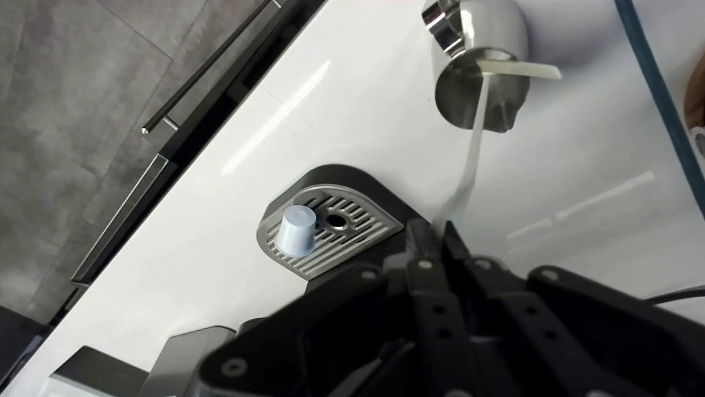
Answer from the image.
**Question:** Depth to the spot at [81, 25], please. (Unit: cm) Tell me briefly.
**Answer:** 149.5 cm.

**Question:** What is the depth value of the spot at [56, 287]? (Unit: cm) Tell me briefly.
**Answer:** About 330.6 cm from the camera.

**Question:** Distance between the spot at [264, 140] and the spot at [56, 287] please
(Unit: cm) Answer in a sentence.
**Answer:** It's about 374.3 cm.

